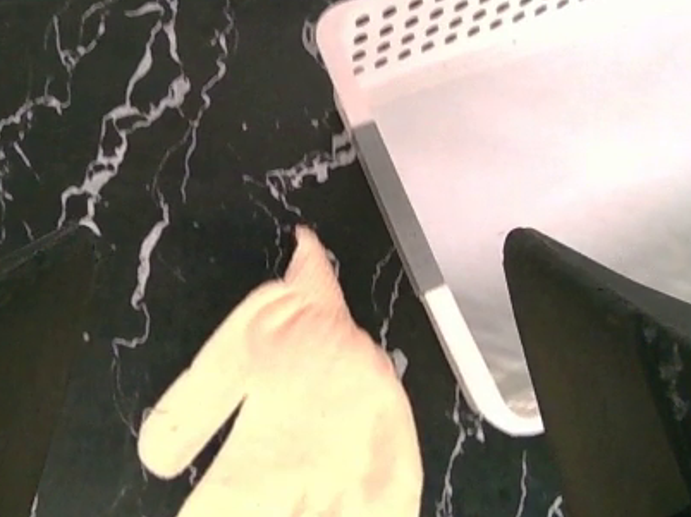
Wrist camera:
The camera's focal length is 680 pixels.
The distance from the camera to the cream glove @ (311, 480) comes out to 31.8 cm.
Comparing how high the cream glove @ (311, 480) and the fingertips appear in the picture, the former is lower.
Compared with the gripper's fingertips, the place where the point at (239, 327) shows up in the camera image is lower.
